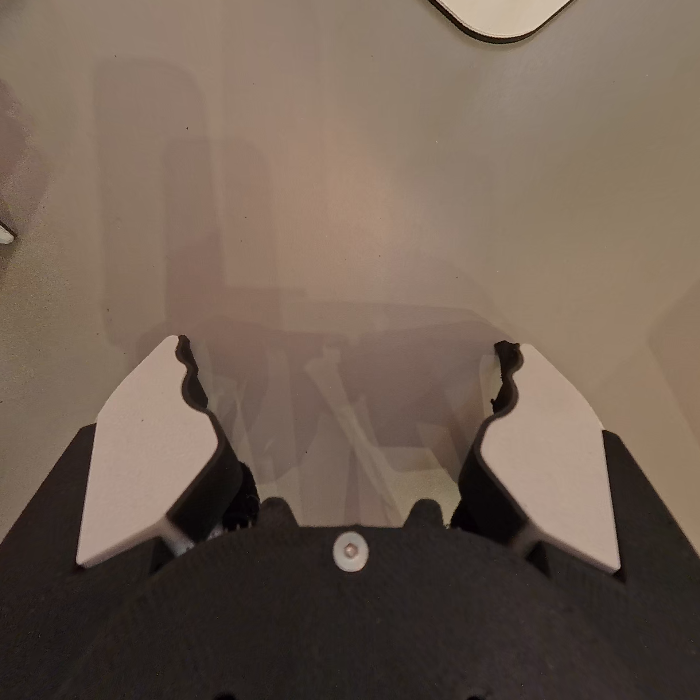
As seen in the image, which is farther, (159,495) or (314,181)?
(314,181)

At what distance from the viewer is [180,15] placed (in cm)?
15.2

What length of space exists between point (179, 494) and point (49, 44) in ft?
0.774

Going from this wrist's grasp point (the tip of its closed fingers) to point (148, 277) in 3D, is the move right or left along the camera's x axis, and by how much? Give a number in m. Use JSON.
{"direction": "left", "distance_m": 0.094}

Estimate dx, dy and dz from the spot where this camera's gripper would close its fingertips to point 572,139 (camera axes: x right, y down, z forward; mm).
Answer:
(111, -95, 4)

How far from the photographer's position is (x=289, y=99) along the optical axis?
148mm

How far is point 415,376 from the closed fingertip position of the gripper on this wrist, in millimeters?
38

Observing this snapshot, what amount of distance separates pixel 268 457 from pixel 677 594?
120 mm

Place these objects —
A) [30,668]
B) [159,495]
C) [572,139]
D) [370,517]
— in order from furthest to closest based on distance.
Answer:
[572,139] > [370,517] > [159,495] > [30,668]

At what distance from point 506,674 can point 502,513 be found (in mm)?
29

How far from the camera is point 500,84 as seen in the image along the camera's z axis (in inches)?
5.91

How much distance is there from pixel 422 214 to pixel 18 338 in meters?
0.193

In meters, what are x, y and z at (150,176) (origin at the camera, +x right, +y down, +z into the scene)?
(-0.096, -0.084, 0.142)

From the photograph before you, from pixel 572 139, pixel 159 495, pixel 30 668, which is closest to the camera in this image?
pixel 30 668

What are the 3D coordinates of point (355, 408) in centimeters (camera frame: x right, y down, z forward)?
(0.3, 2.6, 13.1)

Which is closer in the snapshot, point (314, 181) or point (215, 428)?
point (215, 428)

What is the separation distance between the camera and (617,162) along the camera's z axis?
0.145 m

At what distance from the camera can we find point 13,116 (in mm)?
144

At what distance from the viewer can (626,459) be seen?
0.070m

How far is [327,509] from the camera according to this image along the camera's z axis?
125 mm

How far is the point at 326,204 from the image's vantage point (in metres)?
0.142

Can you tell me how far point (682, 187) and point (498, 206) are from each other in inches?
3.59

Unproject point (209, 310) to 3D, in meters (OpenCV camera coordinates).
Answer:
(-0.064, -0.018, 0.135)

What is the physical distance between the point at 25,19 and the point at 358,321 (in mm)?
231

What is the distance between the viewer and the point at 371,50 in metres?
0.151

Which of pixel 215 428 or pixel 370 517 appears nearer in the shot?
pixel 215 428

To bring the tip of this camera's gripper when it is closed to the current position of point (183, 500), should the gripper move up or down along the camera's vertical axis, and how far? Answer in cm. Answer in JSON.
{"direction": "down", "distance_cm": 4.1}
